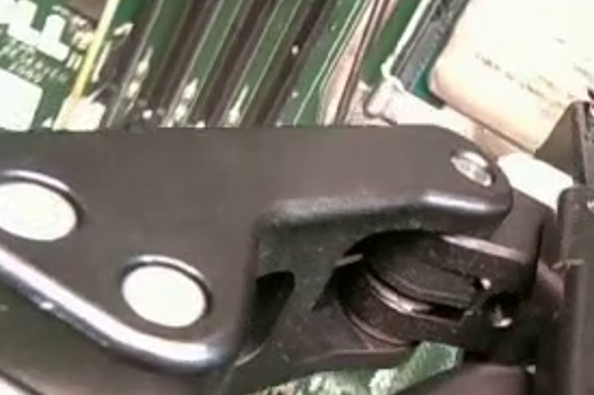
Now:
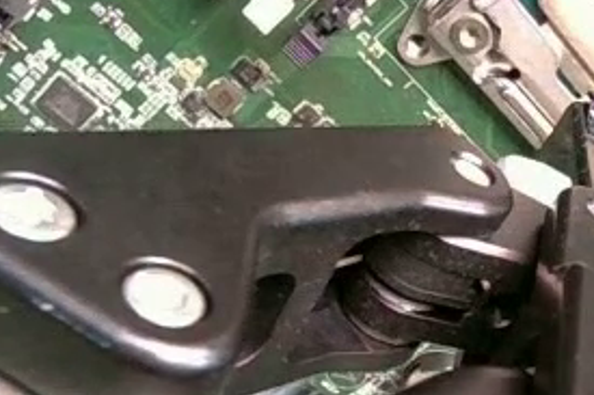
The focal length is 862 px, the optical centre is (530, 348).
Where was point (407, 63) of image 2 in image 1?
hidden
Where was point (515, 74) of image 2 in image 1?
hidden
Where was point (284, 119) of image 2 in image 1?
hidden
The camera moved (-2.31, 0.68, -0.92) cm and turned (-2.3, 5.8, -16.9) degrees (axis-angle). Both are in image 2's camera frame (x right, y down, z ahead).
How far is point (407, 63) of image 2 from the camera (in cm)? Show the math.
Match in image 1: hidden, so can't triangulate
Depth ≈ 20.1 cm
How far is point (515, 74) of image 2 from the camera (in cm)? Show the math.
Match in image 1: hidden, so can't triangulate
Depth ≈ 19.9 cm
